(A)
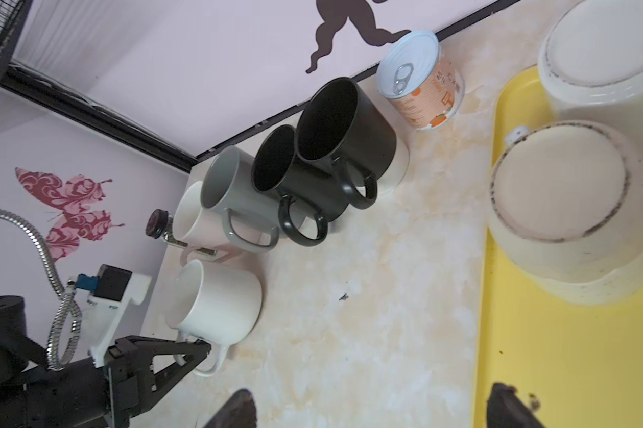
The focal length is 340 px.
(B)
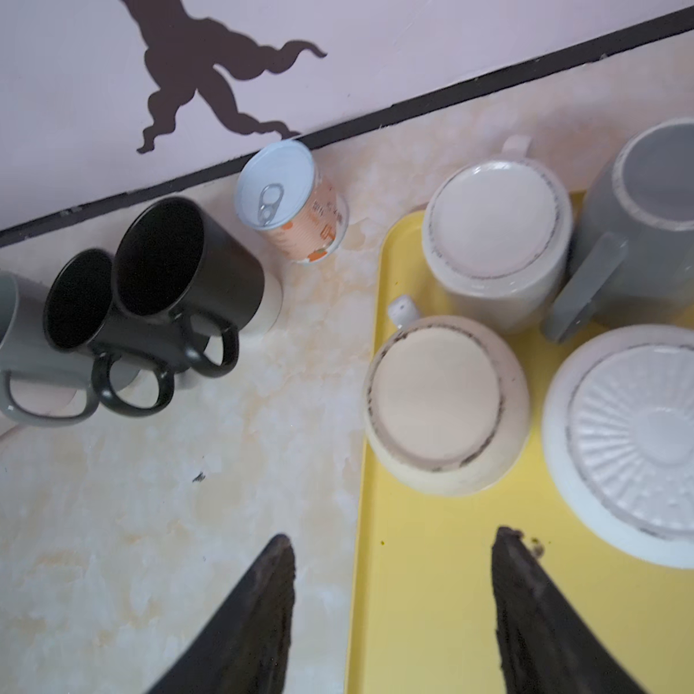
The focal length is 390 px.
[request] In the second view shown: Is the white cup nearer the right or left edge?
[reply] right
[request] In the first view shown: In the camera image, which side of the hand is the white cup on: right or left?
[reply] left
